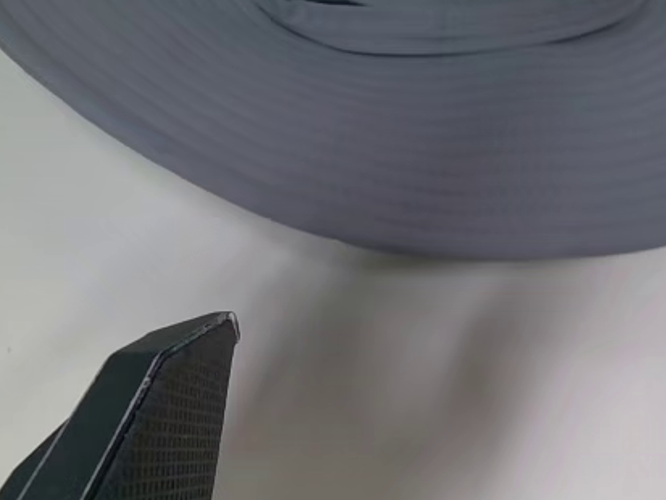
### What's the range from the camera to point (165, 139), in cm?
approximately 18.7 centimetres

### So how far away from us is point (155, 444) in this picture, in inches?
approximately 2.7 inches

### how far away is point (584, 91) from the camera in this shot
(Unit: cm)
approximately 20.3 centimetres

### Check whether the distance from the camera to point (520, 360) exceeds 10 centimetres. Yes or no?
yes

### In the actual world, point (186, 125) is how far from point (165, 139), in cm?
approximately 0.8 centimetres

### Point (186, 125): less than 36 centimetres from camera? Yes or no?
yes

